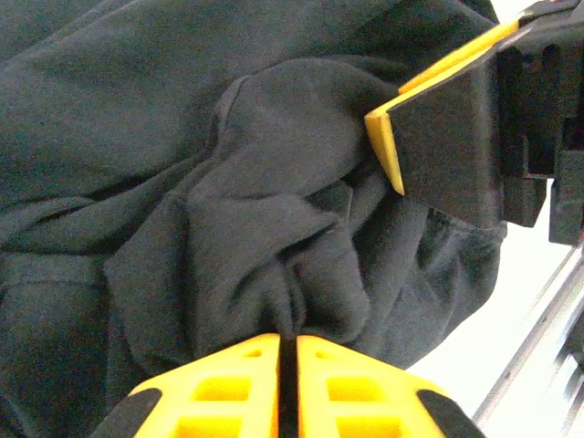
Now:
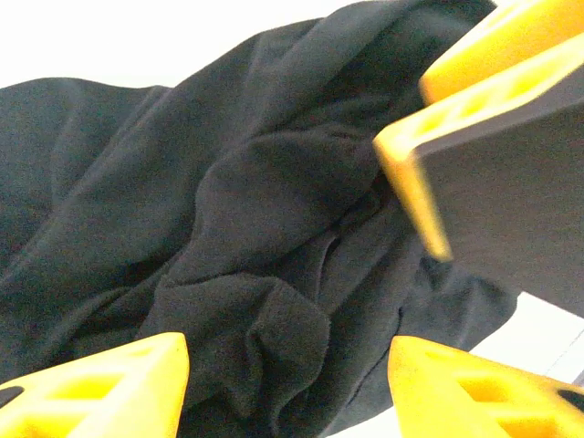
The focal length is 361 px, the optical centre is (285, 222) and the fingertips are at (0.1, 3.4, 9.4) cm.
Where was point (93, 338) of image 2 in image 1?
[33, 258]
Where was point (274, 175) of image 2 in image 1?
[327, 97]
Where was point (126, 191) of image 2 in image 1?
[102, 79]
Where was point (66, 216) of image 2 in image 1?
[10, 82]
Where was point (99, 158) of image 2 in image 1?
[54, 36]
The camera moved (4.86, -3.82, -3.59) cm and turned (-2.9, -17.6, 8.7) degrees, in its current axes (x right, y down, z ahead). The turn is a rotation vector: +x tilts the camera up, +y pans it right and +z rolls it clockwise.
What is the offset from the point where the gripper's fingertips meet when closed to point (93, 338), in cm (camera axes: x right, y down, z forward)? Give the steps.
In image 1: (33, 258)
Lens distortion: small
Without the rotation = (33, 258) rotated by (2.9, 17.6, -8.7) degrees = (178, 260)
Parallax in x = 178 − 93 = 85 px
Pixels from centre = 178 − 285 = -107 px
Depth = (focal length × move right − pixels from centre × move ahead) / parallax = (361 × 4.86 − (-107) × (-3.59)) / 85 = (1754.46 − 384.13) / 85 = 1370.33 / 85 = 16.1 cm
Right of the camera = (x − centre x) × depth / focal length = (93 − 285) × 16.1 / 361 = -8.6 cm
Down from the camera = (y − centre y) × depth / focal length = (338 − 222) × 16.1 / 361 = 5.2 cm
Offset = (right, down, depth) − fingertips = (-8.6, 5.2, 16.1) − (0.1, 3.4, 9.4) = (-8.7, 1.8, 6.7) cm
Is that point where the fingertips would close? no
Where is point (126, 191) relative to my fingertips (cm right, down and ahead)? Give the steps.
In image 1: (102, 79)
Lens distortion: small
Without the rotation = (102, 79) rotated by (2.9, 17.6, -8.7) degrees = (205, 93)
Parallax in y = 93 − 191 = -98 px
Pixels from centre = 93 − 222 = -129 px
Depth = (focal length × move down − pixels from centre × move ahead) / parallax = (361 × (-3.82) − (-129) × (-3.59)) / (-98) = (-1379.02 − 463.11) / (-98) = -1842.13 / (-98) = 18.8 cm
Right of the camera = (x − centre x) × depth / focal length = (126 − 285) × 18.8 / 361 = -8.3 cm
Down from the camera = (y − centre y) × depth / focal length = (191 − 222) × 18.8 / 361 = -1.6 cm
Offset = (right, down, depth) − fingertips = (-8.3, -1.6, 18.8) − (0.1, 3.4, 9.4) = (-8.4, -5.0, 9.4) cm
Is that point where the fingertips would close? no
